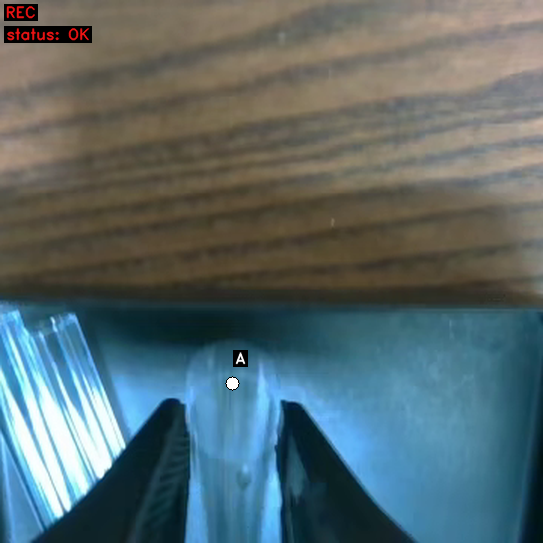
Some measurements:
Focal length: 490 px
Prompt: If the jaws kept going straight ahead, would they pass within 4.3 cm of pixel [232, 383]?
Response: yes

